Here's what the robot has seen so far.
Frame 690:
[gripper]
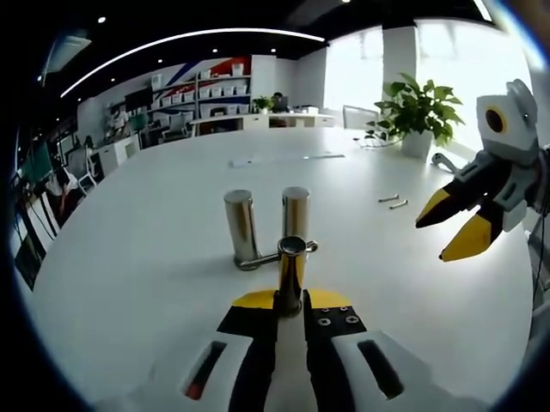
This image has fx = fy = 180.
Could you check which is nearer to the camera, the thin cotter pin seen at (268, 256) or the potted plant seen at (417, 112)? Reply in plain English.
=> Pretty sure it's the thin cotter pin.
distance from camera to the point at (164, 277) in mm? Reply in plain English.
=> Roughly 130 millimetres from the viewpoint.
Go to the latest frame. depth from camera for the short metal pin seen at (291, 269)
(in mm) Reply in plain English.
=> Somewhere near 87 millimetres.
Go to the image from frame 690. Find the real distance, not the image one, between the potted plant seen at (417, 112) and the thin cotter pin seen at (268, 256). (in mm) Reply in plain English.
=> I'd say 736 millimetres.
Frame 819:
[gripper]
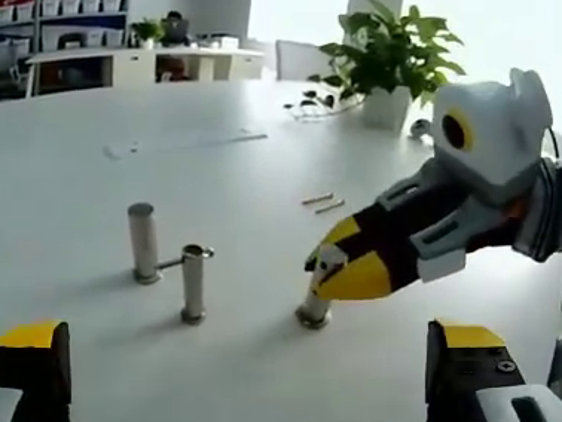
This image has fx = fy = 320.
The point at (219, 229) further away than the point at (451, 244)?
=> yes
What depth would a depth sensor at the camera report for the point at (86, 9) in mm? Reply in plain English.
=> That's 3388 millimetres.
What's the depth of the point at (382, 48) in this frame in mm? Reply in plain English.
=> It's about 719 millimetres away.
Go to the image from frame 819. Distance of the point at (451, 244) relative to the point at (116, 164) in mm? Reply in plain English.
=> approx 418 millimetres
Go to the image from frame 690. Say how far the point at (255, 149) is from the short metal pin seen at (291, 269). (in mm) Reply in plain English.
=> About 468 millimetres, straight-line.
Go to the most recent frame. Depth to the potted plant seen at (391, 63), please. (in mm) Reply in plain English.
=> Its depth is about 714 millimetres.
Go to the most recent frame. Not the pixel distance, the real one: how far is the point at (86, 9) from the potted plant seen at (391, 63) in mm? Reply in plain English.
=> Roughly 4946 millimetres.
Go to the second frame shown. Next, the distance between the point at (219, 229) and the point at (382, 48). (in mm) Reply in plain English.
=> That's roughly 684 millimetres.
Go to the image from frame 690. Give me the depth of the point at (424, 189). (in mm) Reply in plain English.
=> It's about 316 millimetres away.
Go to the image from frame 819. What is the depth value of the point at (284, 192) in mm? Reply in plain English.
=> Somewhere near 411 millimetres.
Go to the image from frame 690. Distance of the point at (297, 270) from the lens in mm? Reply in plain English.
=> That's 89 millimetres.
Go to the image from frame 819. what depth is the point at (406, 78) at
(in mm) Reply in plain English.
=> It's roughly 695 millimetres from the lens.
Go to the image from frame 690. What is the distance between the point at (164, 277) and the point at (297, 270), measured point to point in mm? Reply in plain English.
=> The distance is about 127 millimetres.
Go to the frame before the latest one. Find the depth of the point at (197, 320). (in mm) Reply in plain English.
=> Its depth is about 102 millimetres.
